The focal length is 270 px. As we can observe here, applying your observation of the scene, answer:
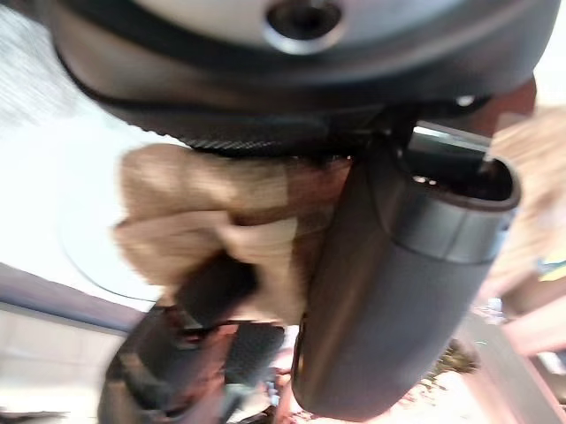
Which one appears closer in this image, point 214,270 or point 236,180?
point 236,180

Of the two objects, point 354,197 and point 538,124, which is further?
point 538,124

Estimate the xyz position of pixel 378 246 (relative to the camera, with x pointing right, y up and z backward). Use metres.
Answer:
(0.017, -0.004, -0.054)

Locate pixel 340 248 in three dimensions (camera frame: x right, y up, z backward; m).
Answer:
(0.011, -0.006, -0.065)

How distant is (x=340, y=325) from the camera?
2.63 inches

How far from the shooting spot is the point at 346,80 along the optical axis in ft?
0.15

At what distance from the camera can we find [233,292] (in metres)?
0.11

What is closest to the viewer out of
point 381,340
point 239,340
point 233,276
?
point 381,340

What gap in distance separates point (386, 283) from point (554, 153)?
12.0cm

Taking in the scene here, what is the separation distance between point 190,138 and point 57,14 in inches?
1.23

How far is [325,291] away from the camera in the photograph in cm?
7.1

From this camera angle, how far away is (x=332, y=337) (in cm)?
7.0

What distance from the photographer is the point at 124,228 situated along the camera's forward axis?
9.2 cm

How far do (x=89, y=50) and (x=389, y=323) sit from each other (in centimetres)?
7.8

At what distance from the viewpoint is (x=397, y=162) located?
52 mm

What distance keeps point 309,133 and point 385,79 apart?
2.0cm

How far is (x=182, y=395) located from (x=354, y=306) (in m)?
0.11

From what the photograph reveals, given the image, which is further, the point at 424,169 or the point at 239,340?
the point at 239,340

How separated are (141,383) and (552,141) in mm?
206

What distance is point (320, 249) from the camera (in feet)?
0.27

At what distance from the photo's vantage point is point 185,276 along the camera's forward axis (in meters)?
0.11

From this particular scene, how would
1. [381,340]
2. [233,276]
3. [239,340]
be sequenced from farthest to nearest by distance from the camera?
[239,340] > [233,276] > [381,340]

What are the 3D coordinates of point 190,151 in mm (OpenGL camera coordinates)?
(-30, 21, -77)
